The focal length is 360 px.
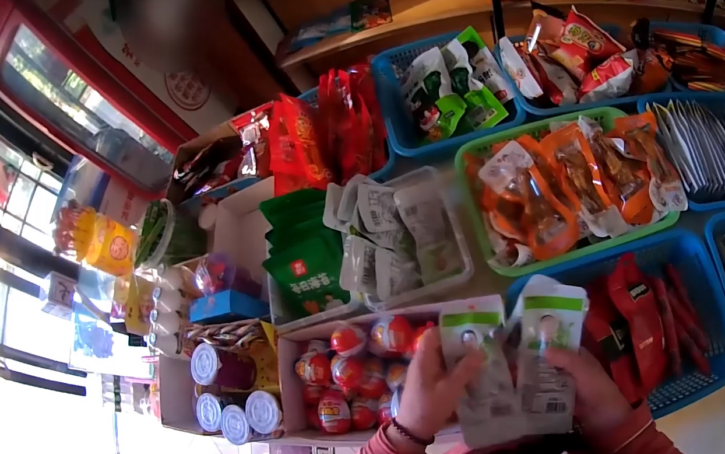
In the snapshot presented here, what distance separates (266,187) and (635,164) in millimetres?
700

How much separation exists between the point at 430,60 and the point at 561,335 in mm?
615

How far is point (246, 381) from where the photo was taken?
600mm

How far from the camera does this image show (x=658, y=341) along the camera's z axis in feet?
1.17

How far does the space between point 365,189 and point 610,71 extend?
469 mm

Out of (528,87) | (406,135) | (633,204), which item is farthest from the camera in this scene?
(406,135)

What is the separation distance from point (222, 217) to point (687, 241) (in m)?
0.90

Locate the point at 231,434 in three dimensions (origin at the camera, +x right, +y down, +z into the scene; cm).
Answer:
(-24.5, 34.0, 51.9)

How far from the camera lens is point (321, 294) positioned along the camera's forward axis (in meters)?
0.59

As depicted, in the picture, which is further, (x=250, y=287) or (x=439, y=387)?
(x=250, y=287)

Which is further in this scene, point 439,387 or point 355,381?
point 355,381

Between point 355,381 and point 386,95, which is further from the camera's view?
point 386,95

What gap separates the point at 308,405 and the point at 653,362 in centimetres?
54.2

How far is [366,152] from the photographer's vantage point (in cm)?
67.6

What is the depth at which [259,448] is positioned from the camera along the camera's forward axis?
57.27 inches

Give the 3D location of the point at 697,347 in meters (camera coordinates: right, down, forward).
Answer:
(0.478, 0.168, 0.329)

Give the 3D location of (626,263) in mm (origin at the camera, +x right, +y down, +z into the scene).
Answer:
(376, 46, 415)

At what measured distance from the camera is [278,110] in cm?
77.1

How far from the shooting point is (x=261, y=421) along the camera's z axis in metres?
0.51

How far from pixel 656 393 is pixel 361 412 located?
458 mm

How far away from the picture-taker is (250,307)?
60.5 centimetres

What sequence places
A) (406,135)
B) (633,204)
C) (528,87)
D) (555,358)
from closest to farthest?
(555,358), (633,204), (528,87), (406,135)

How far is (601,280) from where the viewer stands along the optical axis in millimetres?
392
